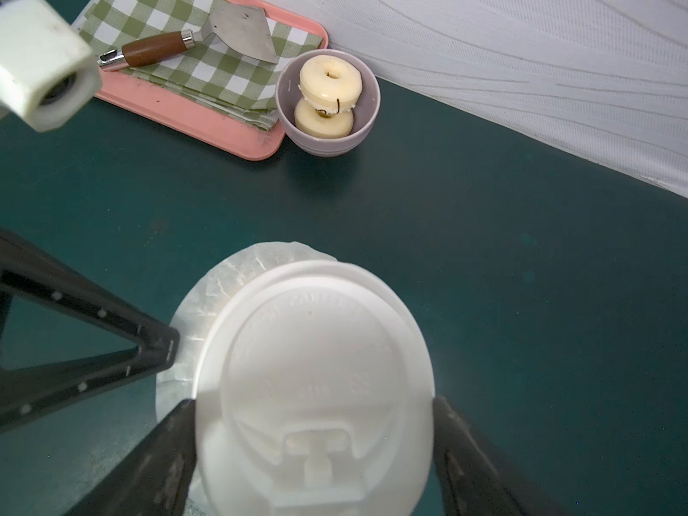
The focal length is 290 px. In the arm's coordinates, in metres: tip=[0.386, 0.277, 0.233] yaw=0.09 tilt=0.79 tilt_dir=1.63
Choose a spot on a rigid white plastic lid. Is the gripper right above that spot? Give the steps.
Rigid white plastic lid: at (311, 357)
Spot straight below the gripper: (304, 419)
Error right in the image ≈ 0.003 m
Error up in the image ≈ 0.018 m
Image right, in the arm's axes = (cos(yaw), sin(yaw)) = (cos(0.09), sin(0.09)) = (0.996, 0.090)
Image up, in the arm's axes = (-sin(yaw), cos(yaw)) = (-0.090, 0.996)
Move = error right · image right + error up · image up = 0.003 · (0.996, 0.090) + 0.018 · (-0.090, 0.996) = (0.001, 0.018) m
Goal = tip + move = (0.386, 0.277) + (0.001, 0.018) = (0.387, 0.295) m
Distance to move = √(0.001² + 0.018²) = 0.018 m
Lined up (within 0.02 m)? 0.018 < 0.02, so yes
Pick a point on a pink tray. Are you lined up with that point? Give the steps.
Pink tray: at (200, 130)
Spot straight below the gripper: (304, 419)
Error right in the image ≈ -0.132 m
Error up in the image ≈ 0.283 m
Image right, in the arm's axes = (cos(yaw), sin(yaw)) = (cos(0.09), sin(0.09)) = (0.996, 0.090)
Image up, in the arm's axes = (-sin(yaw), cos(yaw)) = (-0.090, 0.996)
Move = error right · image right + error up · image up = -0.132 · (0.996, 0.090) + 0.283 · (-0.090, 0.996) = (-0.157, 0.270) m
Goal = tip + move = (0.386, 0.277) + (-0.157, 0.270) = (0.229, 0.547) m
Distance to move = √((-0.157)² + 0.270²) = 0.312 m
Lined up (within 0.02 m)? 0.312 ≥ 0.02, so no
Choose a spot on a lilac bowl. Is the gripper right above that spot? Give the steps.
Lilac bowl: at (334, 145)
Spot straight below the gripper: (304, 419)
Error right in the image ≈ 0.037 m
Error up in the image ≈ 0.229 m
Image right, in the arm's axes = (cos(yaw), sin(yaw)) = (cos(0.09), sin(0.09)) = (0.996, 0.090)
Image up, in the arm's axes = (-sin(yaw), cos(yaw)) = (-0.090, 0.996)
Move = error right · image right + error up · image up = 0.037 · (0.996, 0.090) + 0.229 · (-0.090, 0.996) = (0.016, 0.231) m
Goal = tip + move = (0.386, 0.277) + (0.016, 0.231) = (0.402, 0.508) m
Distance to move = √(0.016² + 0.231²) = 0.232 m
Lined up (within 0.02 m)? 0.232 ≥ 0.02, so no
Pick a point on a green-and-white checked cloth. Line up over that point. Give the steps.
Green-and-white checked cloth: at (209, 71)
Spot straight below the gripper: (304, 419)
Error right in the image ≈ -0.129 m
Error up in the image ≈ 0.372 m
Image right, in the arm's axes = (cos(yaw), sin(yaw)) = (cos(0.09), sin(0.09)) = (0.996, 0.090)
Image up, in the arm's axes = (-sin(yaw), cos(yaw)) = (-0.090, 0.996)
Move = error right · image right + error up · image up = -0.129 · (0.996, 0.090) + 0.372 · (-0.090, 0.996) = (-0.162, 0.359) m
Goal = tip + move = (0.386, 0.277) + (-0.162, 0.359) = (0.224, 0.636) m
Distance to move = √((-0.162)² + 0.359²) = 0.394 m
Already lined up (within 0.02 m)? 0.394 ≥ 0.02, so no
